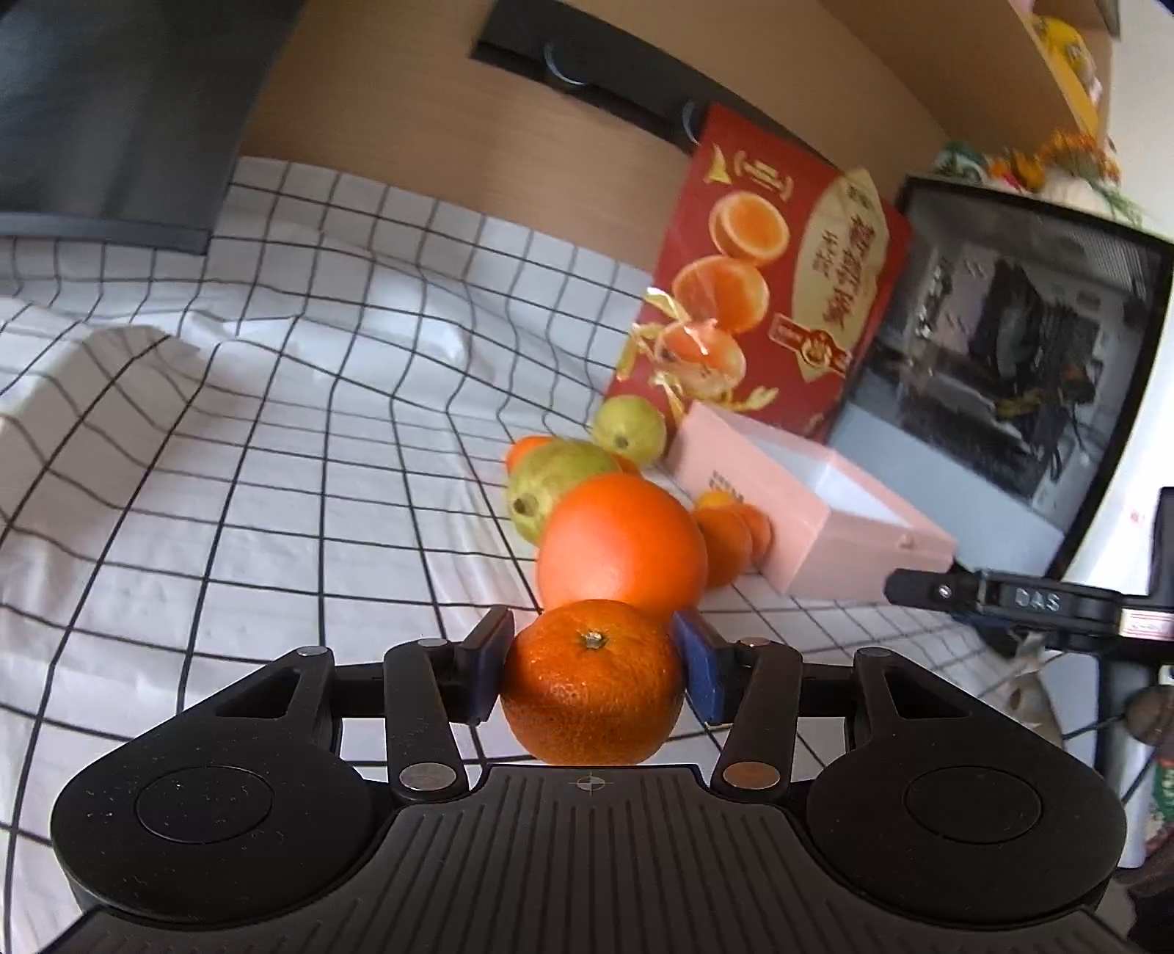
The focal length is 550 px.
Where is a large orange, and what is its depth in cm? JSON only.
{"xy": [621, 540], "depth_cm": 20.3}
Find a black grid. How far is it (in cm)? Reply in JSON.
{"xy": [294, 412], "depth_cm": 32.7}
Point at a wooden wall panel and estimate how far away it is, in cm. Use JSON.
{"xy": [441, 125], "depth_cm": 40.1}
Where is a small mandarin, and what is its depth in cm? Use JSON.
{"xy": [591, 683], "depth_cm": 11.3}
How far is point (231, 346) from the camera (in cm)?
31.7
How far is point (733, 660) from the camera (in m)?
0.106
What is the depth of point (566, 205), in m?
0.479
